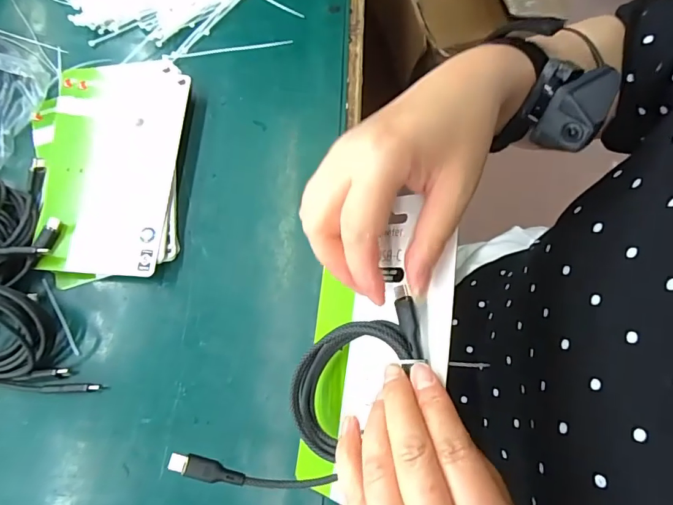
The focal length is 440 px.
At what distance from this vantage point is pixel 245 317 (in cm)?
34.0

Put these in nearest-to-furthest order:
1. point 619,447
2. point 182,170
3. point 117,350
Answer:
point 619,447, point 117,350, point 182,170

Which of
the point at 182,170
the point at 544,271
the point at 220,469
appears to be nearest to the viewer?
the point at 220,469

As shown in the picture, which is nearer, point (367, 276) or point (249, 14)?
point (367, 276)

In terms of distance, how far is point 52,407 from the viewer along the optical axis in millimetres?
321

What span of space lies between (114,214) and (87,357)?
0.368 ft

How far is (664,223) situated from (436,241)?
0.113m

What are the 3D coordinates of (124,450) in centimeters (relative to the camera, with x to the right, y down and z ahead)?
(-15.2, 14.2, 31.6)

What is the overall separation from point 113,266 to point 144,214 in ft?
0.155

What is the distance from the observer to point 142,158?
0.365 meters

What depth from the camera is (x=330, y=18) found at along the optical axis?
0.408m

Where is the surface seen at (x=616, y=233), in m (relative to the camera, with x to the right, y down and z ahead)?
(0.153, -0.011, 0.241)

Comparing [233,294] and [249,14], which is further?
[249,14]

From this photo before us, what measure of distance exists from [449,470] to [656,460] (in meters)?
0.093

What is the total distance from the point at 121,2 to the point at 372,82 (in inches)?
26.19

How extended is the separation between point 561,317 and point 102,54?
44.1 centimetres

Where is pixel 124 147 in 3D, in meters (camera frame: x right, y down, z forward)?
(-0.177, -0.088, 0.368)

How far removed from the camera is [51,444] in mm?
318

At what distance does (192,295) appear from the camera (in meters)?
0.347

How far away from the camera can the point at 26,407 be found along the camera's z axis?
32.0 cm

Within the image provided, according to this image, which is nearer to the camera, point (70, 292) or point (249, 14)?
point (70, 292)

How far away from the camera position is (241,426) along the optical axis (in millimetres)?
317

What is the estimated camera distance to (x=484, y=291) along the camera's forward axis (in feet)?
1.372
